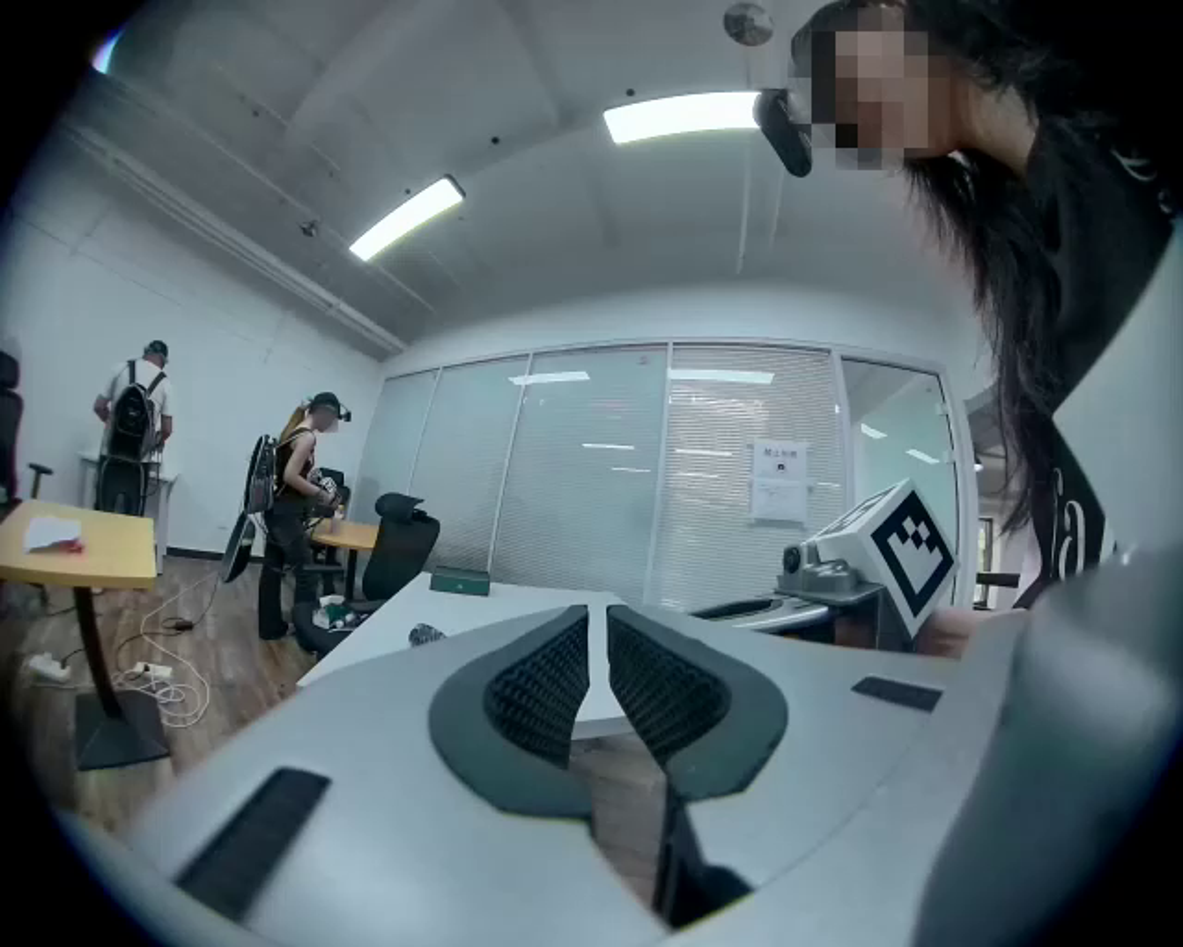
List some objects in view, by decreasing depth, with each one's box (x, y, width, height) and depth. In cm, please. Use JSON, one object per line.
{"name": "wooden table", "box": [311, 520, 68, 81], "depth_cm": 149.0}
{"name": "white paper sign", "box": [750, 438, 58, 85], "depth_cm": 136.2}
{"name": "black office chair", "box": [349, 494, 91, 120], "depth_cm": 129.0}
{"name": "dark green box", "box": [431, 566, 59, 30], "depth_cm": 99.1}

